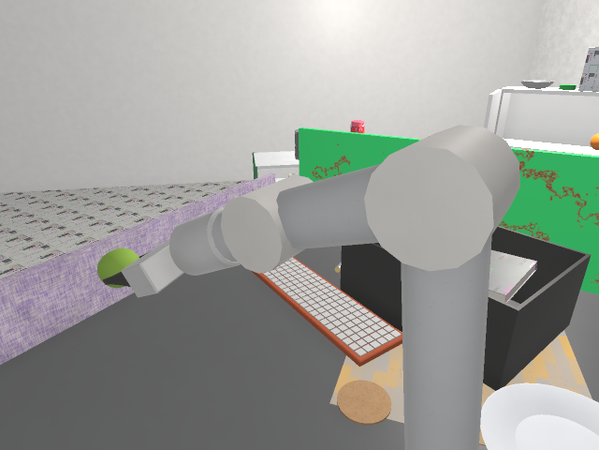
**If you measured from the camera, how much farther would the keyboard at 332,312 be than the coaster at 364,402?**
21.2 centimeters

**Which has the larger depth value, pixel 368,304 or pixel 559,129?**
pixel 559,129

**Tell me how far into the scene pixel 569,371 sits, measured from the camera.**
72.9 centimeters

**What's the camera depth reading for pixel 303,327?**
85.9 centimeters

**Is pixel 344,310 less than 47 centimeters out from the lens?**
no

